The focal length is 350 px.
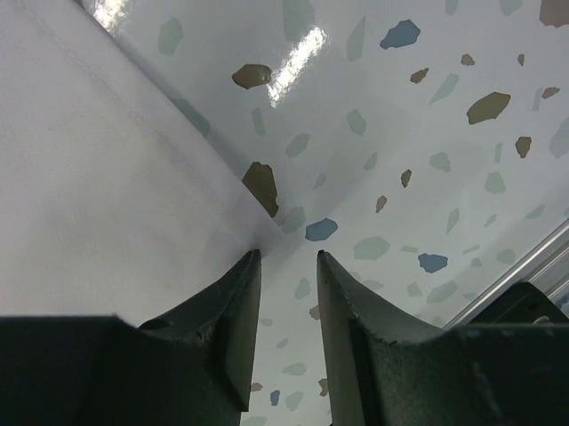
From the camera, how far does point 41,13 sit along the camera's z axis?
4.06 inches

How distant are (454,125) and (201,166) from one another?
112 millimetres

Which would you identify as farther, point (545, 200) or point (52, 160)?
point (545, 200)

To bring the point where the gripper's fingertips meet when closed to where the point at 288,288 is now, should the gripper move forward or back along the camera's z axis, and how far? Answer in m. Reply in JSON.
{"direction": "forward", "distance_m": 0.031}

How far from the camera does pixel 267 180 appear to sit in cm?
14.7

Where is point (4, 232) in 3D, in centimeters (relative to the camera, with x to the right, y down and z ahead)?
(-11.0, 0.6, 13.2)

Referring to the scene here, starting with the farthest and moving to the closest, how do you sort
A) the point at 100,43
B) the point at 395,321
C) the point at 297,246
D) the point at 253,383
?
the point at 253,383, the point at 297,246, the point at 100,43, the point at 395,321

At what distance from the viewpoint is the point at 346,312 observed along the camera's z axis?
0.274 feet

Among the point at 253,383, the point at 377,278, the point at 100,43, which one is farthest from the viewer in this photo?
the point at 253,383

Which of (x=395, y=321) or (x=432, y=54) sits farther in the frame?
(x=432, y=54)

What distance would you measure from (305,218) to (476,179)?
0.292ft

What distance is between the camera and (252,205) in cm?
15.0

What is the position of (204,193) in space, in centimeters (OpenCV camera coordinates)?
(-3.6, -1.0, 14.3)

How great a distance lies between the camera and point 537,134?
0.556 ft

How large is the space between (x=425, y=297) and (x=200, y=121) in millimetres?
163

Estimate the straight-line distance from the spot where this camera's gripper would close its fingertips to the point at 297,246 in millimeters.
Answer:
20

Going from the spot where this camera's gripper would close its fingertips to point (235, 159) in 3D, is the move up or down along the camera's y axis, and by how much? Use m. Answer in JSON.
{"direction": "up", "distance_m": 0.041}

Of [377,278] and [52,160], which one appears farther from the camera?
[377,278]

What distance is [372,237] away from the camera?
176 mm

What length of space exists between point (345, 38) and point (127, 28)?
74mm

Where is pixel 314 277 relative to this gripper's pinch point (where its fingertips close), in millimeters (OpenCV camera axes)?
(13, 12, 31)

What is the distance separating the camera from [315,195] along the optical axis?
15.7 centimetres

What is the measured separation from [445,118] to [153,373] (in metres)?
0.152

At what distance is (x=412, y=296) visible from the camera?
0.206 metres

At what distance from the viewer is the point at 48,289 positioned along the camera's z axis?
0.148m

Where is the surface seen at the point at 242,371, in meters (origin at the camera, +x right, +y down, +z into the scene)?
(-0.014, 0.042, 0.096)

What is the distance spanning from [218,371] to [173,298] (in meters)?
0.107
